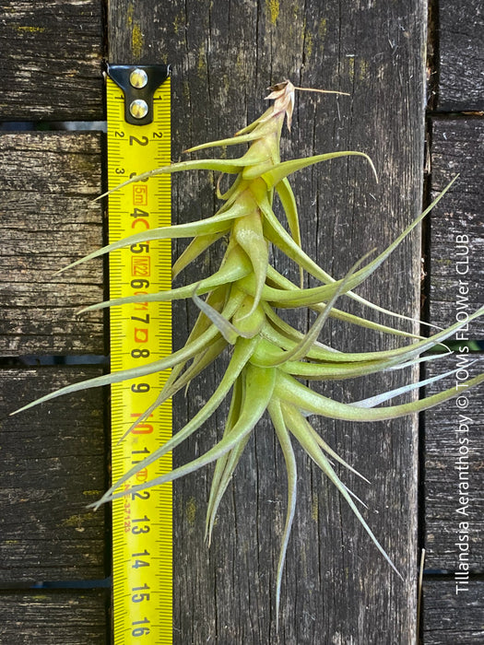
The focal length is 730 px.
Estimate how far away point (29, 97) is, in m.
0.212
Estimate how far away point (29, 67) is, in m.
0.211
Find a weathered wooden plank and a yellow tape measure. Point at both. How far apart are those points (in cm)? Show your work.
Weathered wooden plank: at (457, 222), depth: about 21.5 cm
Yellow tape measure: at (139, 351), depth: about 20.8 cm
Gap across the image: about 10.0 cm
Depth gap = 21.5 - 20.8 = 0.7 cm
Straight-line distance = sqrt(gap across the image^2 + depth gap^2) = sqrt(10.0^2 + 0.7^2) = 10.0 cm
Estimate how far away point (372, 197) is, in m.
0.209
